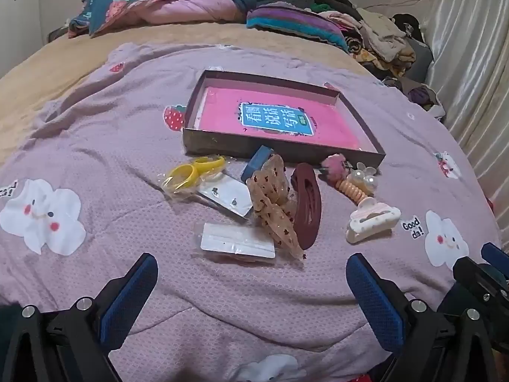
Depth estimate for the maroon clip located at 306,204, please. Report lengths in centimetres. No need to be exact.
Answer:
25
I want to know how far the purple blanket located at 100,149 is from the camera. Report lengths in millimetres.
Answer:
274
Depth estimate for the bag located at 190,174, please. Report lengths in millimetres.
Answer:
251
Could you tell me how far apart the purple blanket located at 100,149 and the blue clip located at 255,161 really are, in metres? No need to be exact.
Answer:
0.22
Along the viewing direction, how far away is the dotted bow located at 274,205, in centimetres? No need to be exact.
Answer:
22
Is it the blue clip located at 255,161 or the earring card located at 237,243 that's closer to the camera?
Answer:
earring card
